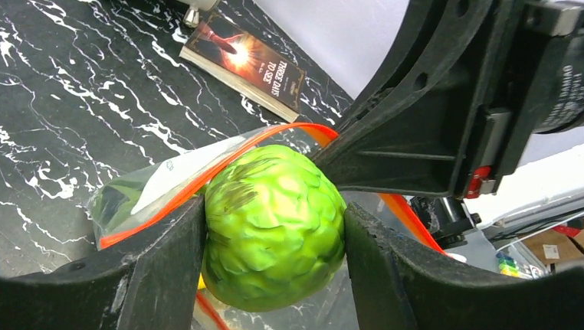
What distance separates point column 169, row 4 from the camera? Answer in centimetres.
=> 54.0
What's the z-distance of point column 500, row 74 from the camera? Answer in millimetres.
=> 142
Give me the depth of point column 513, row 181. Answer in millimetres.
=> 425
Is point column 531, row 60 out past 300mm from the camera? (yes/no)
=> no
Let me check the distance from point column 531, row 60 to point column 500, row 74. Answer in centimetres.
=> 1.1
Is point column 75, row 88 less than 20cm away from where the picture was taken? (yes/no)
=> no
